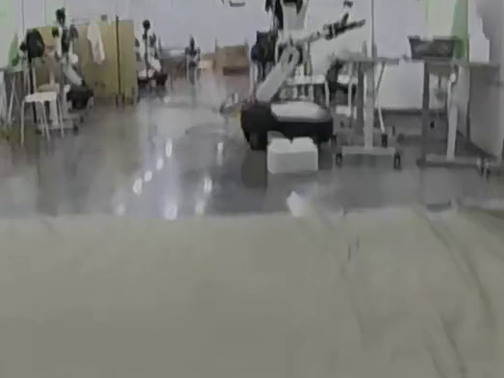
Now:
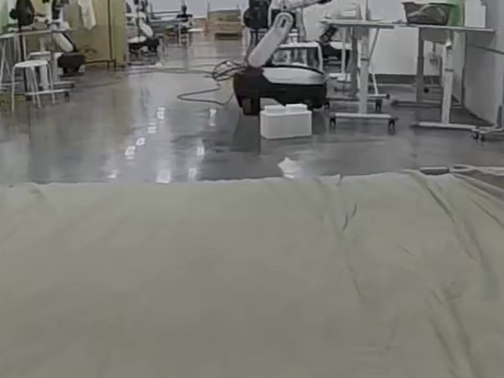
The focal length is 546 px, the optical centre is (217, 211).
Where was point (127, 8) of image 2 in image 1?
[136, 42]
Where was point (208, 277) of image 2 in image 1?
[214, 308]
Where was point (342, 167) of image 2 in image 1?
[347, 202]
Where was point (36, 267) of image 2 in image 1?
[47, 297]
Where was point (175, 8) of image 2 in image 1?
[183, 42]
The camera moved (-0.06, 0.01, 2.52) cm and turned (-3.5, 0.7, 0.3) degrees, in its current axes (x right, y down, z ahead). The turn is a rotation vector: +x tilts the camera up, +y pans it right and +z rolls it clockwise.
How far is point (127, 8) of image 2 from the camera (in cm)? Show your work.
Match in image 1: (136, 42)
Lens distortion: too large to triangulate
Depth ≈ 665.4 cm
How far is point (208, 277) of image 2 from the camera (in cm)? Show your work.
Match in image 1: (214, 308)
Lens distortion: small
With the camera's turn undone = (214, 308) rotated by (3.5, -0.7, -0.3) degrees = (208, 274)
Disparity in y = 274 - 277 = -3 px, too small to triangulate
Depth ≈ 64.3 cm
